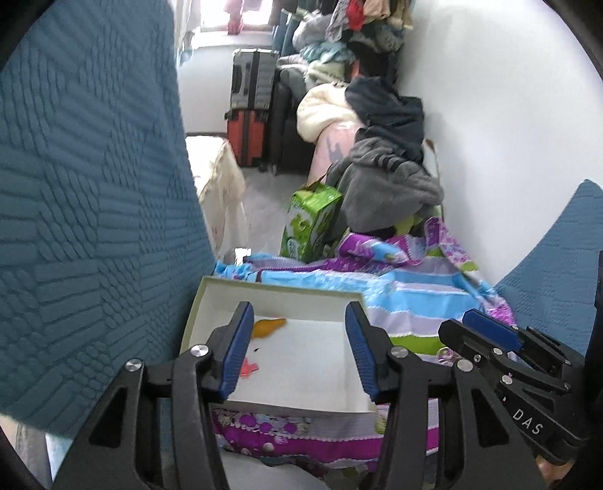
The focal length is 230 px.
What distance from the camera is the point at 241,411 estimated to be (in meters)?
0.269

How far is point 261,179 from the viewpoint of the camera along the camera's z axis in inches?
58.57

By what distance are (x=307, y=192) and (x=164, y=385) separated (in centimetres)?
78.4

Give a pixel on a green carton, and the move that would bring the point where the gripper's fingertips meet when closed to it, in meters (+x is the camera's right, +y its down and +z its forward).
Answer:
[313, 222], offset (0.050, -0.121, 0.649)

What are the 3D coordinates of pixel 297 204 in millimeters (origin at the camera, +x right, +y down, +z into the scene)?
(-5, -147, 778)

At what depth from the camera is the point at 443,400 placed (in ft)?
0.198

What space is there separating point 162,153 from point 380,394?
0.275 metres

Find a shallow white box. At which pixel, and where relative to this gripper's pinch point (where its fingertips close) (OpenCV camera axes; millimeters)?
(211, 302), offset (-142, 53, 224)

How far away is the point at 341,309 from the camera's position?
1.201 ft

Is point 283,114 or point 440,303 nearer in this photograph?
point 440,303

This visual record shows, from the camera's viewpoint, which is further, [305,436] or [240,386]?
[240,386]

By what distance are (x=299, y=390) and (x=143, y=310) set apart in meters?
0.257

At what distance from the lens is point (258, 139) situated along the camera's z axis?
1.376 metres

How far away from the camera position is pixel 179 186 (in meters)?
0.259

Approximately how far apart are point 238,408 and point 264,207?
1.143 m

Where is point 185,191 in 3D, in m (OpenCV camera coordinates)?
(-0.150, -0.076, 0.277)

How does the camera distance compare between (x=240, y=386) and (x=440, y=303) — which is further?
(x=440, y=303)

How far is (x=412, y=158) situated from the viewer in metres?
0.722

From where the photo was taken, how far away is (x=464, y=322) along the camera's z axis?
14.5 cm

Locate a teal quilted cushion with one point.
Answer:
(94, 189)
